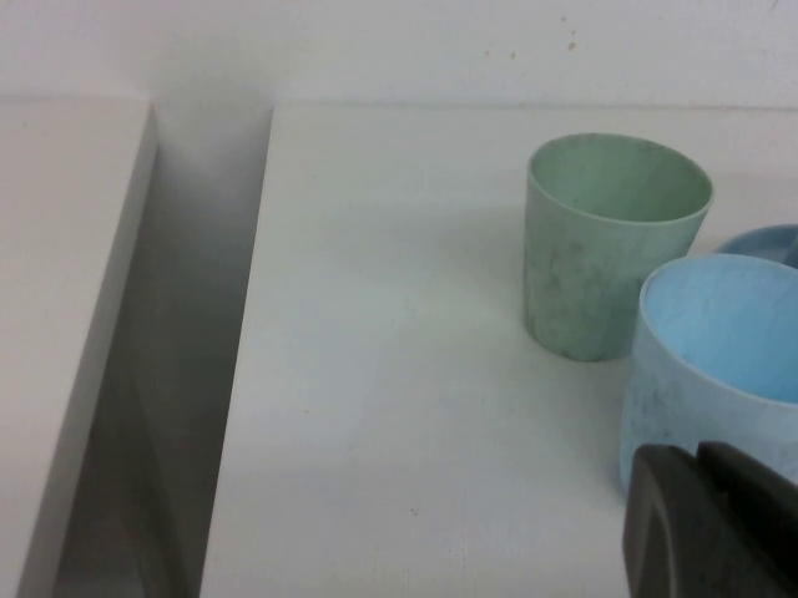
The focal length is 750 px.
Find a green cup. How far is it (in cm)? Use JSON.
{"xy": [616, 202], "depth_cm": 37.7}
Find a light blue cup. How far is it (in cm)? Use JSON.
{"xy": [716, 333], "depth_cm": 30.6}
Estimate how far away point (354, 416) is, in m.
0.339
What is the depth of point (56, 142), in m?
0.548
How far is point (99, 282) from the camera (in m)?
0.421
